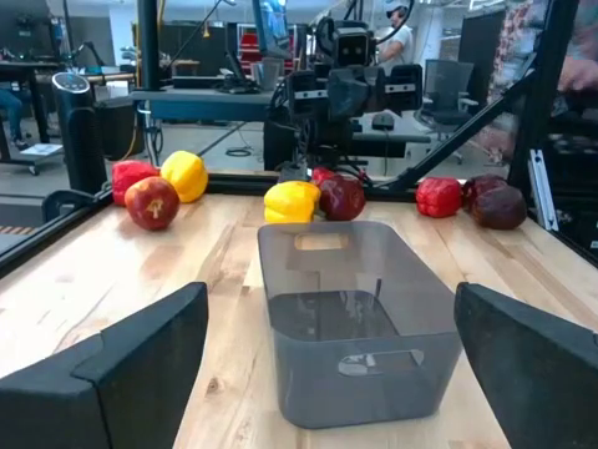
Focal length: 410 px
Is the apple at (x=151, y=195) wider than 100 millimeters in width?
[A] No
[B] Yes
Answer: A
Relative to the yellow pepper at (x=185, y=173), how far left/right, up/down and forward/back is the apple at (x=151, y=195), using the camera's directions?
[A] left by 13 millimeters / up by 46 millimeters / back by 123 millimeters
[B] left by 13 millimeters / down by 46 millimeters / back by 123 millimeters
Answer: B
